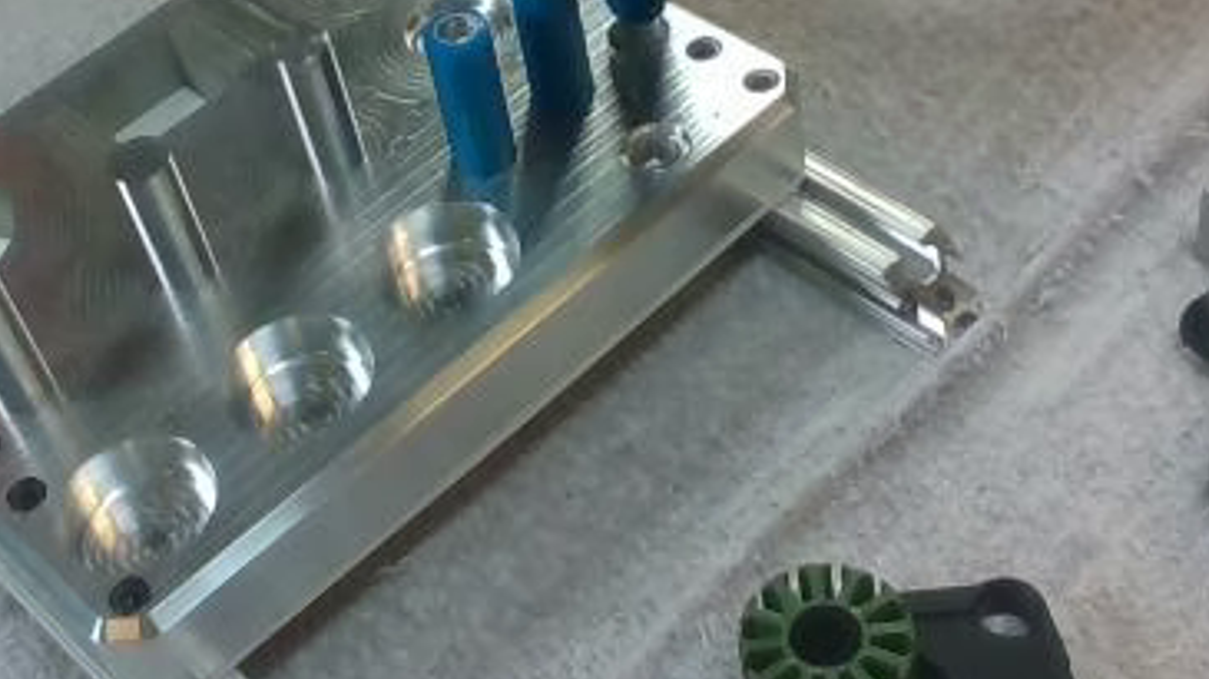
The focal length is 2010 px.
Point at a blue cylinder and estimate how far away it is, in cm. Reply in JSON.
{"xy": [455, 41], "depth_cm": 51.1}
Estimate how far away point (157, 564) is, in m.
0.47
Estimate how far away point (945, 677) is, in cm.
46.1
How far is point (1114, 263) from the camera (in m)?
0.55
